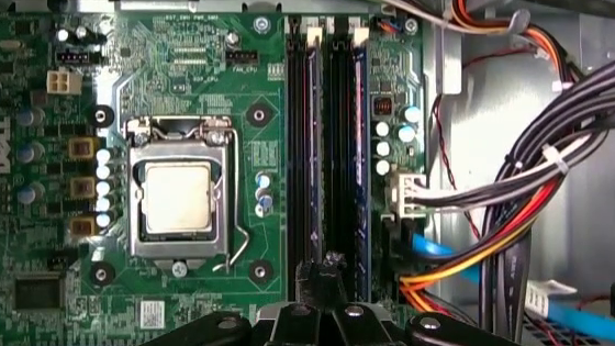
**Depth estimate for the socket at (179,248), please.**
202 mm

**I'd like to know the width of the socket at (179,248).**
52 mm

